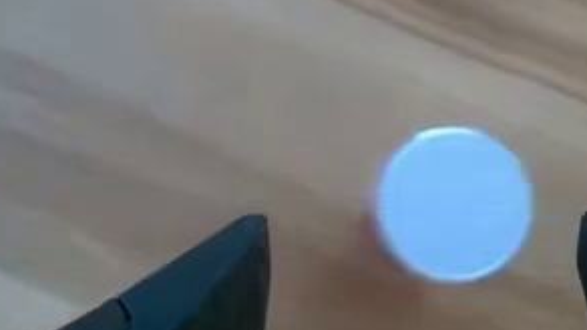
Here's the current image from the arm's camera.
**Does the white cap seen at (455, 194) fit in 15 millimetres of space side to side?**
no

